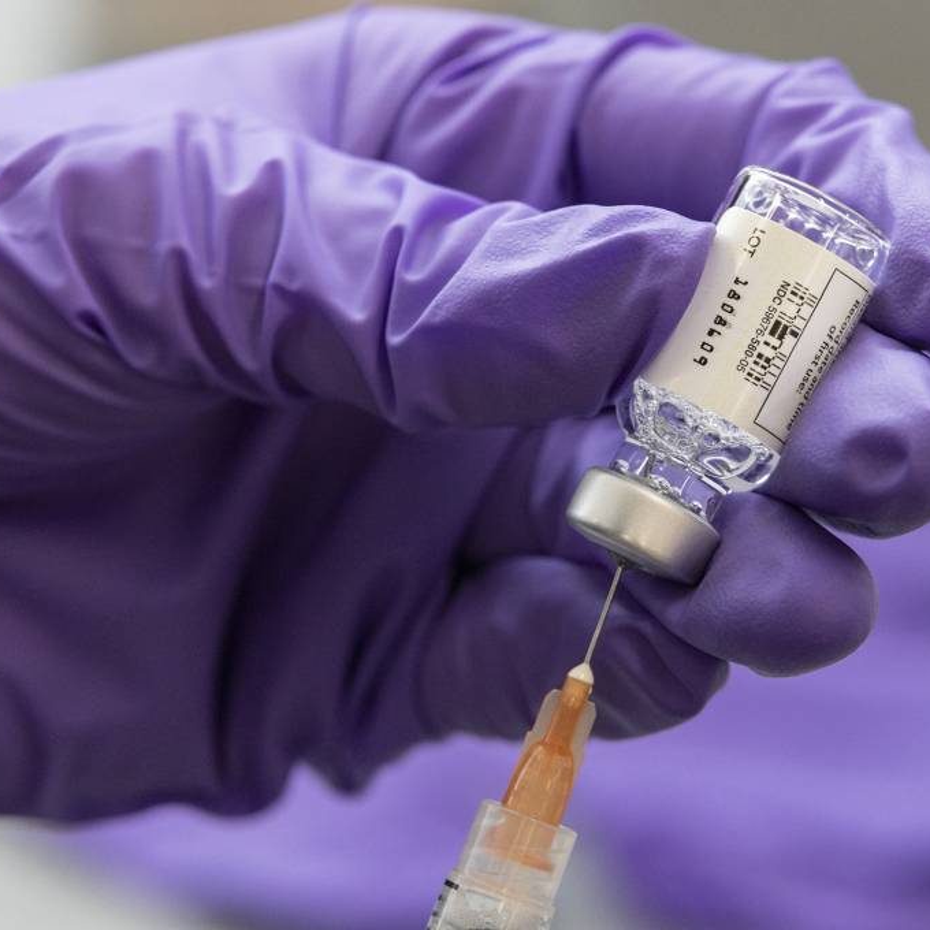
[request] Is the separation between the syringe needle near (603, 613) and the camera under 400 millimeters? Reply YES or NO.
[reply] YES
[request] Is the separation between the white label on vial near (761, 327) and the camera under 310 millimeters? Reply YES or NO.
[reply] YES
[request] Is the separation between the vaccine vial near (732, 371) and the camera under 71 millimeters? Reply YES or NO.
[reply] NO
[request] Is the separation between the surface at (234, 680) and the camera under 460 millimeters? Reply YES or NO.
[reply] YES
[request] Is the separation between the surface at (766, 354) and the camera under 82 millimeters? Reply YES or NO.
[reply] NO
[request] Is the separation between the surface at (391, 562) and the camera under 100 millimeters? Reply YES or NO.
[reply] NO
